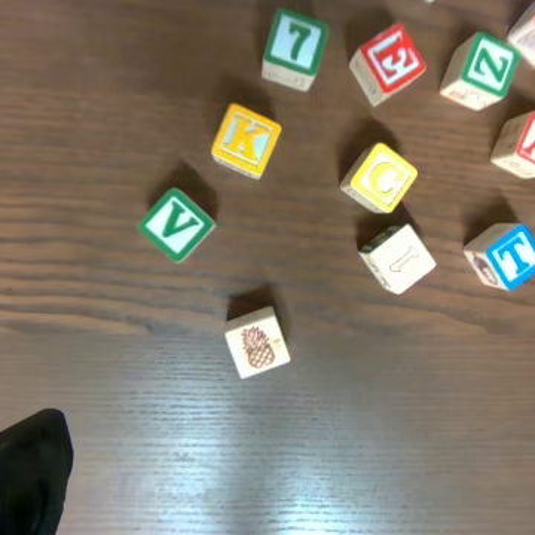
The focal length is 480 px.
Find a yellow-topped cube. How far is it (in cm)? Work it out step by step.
Pixel: (248, 133)
Endpoints: (233, 168), (256, 115)
Size in the image = sqrt((256 - 233)^2 + (168 - 115)^2) = 58 px
Real size ≈ 3.1 cm
Distance = focal length * real size / size in the image = 480 * 3.1 / 58 = 25.7 cm
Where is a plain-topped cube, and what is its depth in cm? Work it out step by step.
Pixel: (397, 259)
Endpoints: (380, 234), (416, 282)
Size in the image = sqrt((416 - 380)^2 + (282 - 234)^2) = 60 px
Real size ≈ 3.4 cm
Distance = focal length * real size / size in the image = 480 * 3.4 / 60 = 27.2 cm
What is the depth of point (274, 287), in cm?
30.2
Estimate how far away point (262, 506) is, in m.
0.314
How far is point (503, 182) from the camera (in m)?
0.315
